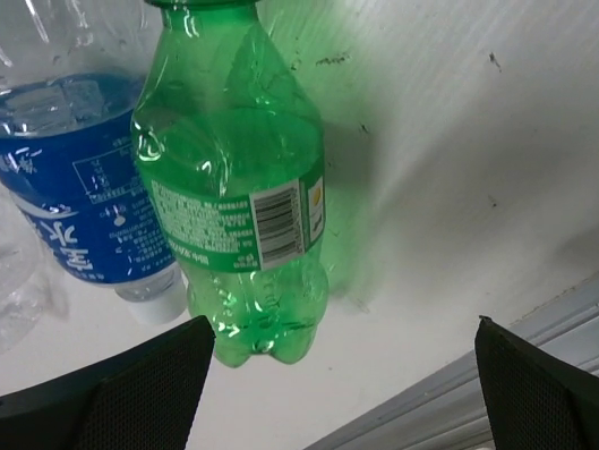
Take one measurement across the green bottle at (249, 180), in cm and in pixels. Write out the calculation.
Real size ≈ 5.6 cm
Edge pixels: (145, 183), (322, 178)
Size in the image = √((322 - 145)² + (183 - 178)²) = 177 px
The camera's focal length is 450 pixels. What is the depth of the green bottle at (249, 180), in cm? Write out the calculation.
Distance = focal length × real size / size in the image = 450 × 5.6 / 177 = 14.2 cm
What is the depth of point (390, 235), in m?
0.193
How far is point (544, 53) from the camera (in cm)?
12.9
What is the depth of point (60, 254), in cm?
17.8
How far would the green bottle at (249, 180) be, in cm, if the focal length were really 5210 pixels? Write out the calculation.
Distance = focal length × real size / size in the image = 5210 × 5.6 / 177 = 164.8 cm
